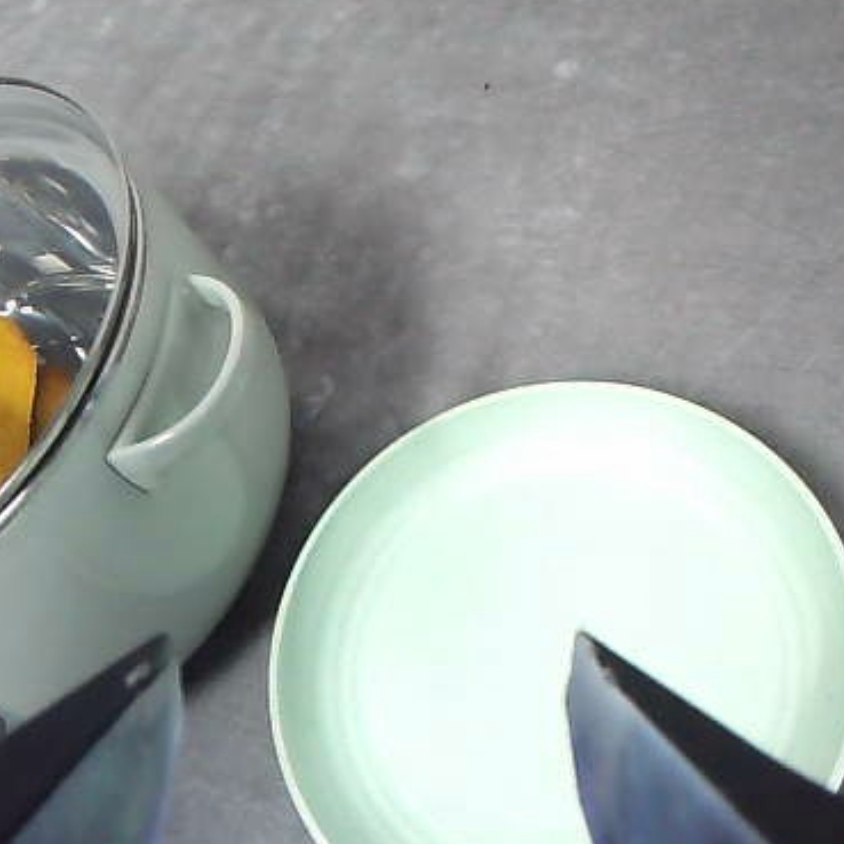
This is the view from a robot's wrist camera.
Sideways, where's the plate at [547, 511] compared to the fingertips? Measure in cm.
6.6 centimeters to the right.

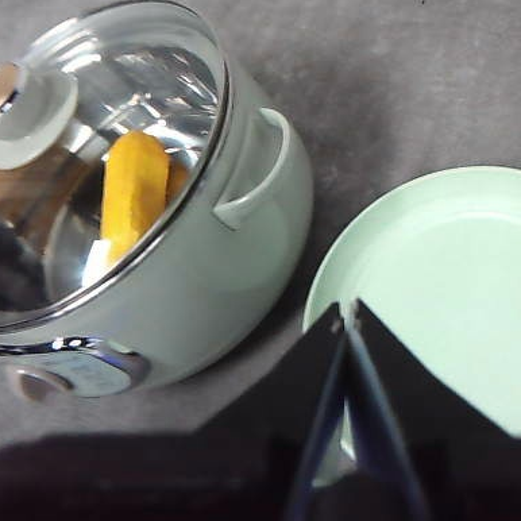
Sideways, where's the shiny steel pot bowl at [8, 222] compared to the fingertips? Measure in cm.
23.8 centimeters to the left.

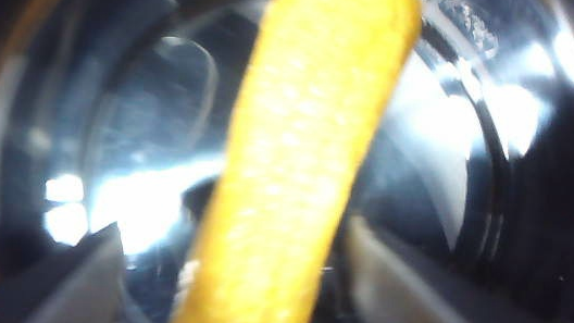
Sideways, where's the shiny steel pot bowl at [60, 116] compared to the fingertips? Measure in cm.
5.4 centimeters to the left.

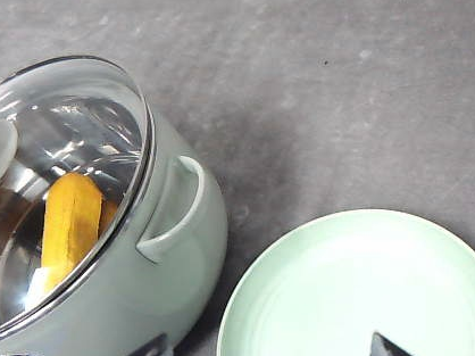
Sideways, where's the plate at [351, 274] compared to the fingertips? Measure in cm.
6.2 centimeters to the right.

